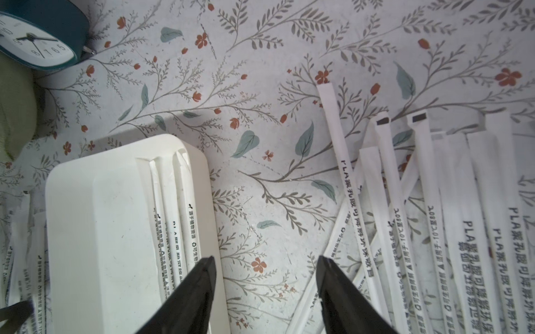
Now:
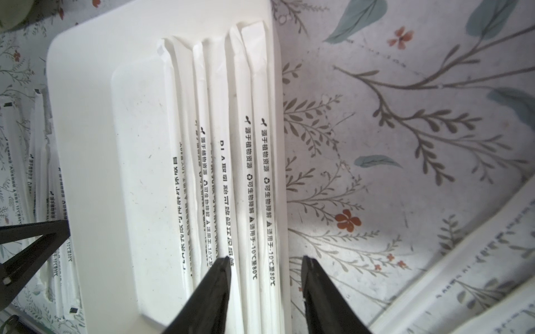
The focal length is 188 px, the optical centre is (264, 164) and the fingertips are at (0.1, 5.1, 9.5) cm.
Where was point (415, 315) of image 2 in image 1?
[303, 323]
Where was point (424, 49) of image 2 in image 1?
[279, 161]
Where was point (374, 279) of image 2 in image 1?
[280, 304]
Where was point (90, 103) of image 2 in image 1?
[77, 204]
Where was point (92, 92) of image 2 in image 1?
[79, 195]
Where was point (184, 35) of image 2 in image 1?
[146, 156]
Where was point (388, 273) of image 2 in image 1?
[286, 298]
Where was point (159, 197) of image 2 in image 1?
[129, 268]
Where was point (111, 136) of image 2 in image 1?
[91, 225]
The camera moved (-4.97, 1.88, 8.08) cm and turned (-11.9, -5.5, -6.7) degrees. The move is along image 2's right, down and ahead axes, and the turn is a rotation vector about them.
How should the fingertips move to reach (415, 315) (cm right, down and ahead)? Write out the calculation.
Match in image 1: (303, 323)
Lens distortion: small
Corrected for the turn = (303, 323) rotated by (11.9, 5.5, 6.7) degrees = (301, 271)
Shift in x = 301 - 415 = -114 px
Pixels from centre = 301 - 264 = 37 px
Depth = (focal length × move right - pixels from centre × move ahead) / shift = (188 × (-4.97) - 37 × 8.08) / (-114) = (-934.36 - 298.96) / (-114) = -1233.32 / (-114) = 10.8 cm
Right of the camera ≈ 8.7 cm
Down from the camera ≈ 8.1 cm
Offset = (right, down, depth) - fingertips = (8.7, 8.1, 10.8) - (0.1, 5.1, 9.5) = (8.6, 3.0, 1.3) cm
Is that point where the fingertips would close? no
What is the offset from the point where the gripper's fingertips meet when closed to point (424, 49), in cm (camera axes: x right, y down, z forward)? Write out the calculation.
Match in image 1: (279, 161)
Lens distortion: small
Corrected for the turn = (279, 161) rotated by (11.9, 5.5, 6.7) degrees = (301, 124)
Shift in x = 301 - 424 = -123 px
Pixels from centre = 301 - 264 = 37 px
Depth = (focal length × move right - pixels from centre × move ahead) / shift = (188 × (-4.97) - 37 × 8.08) / (-123) = (-934.36 - 298.96) / (-123) = -1233.32 / (-123) = 10.0 cm
Right of the camera ≈ 8.5 cm
Down from the camera ≈ -5.7 cm
Offset = (right, down, depth) - fingertips = (8.5, -5.7, 10.0) - (0.1, 5.1, 9.5) = (8.4, -10.8, 0.5) cm
Is that point where the fingertips would close? no
